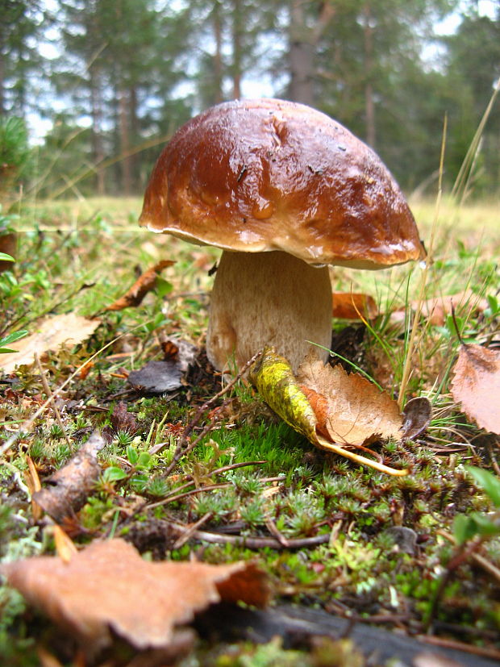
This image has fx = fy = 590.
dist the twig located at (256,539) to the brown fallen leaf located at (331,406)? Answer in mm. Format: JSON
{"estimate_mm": 70}

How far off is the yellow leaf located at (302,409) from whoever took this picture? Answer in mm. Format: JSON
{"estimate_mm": 207}

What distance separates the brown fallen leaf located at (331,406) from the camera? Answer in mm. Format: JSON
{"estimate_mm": 229}

